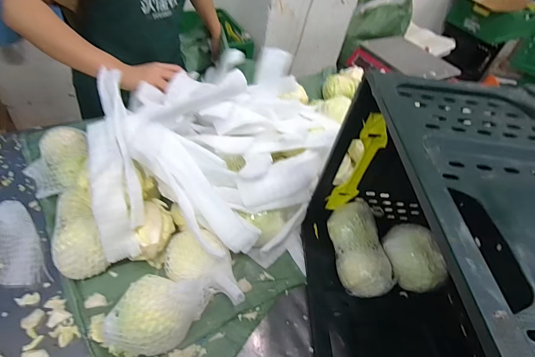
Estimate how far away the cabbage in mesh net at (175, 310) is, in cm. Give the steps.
Edges: (109, 350), (222, 271)
Physical size ≈ 23.4 cm
Size in pixels = √((222 − 109)² + (350 − 271)²) = 138 px
Focal length ≈ 330 px
Distance = focal length × physical size ÷ size in pixels = 330 × 23.4 ÷ 138 = 56.0 cm
